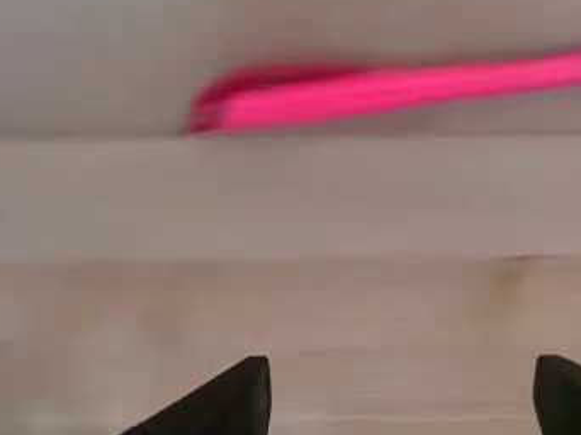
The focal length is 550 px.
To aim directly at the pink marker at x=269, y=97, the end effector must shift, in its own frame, up.
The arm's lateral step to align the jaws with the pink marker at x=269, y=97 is 4 cm to the left.
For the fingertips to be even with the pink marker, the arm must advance 8 cm.
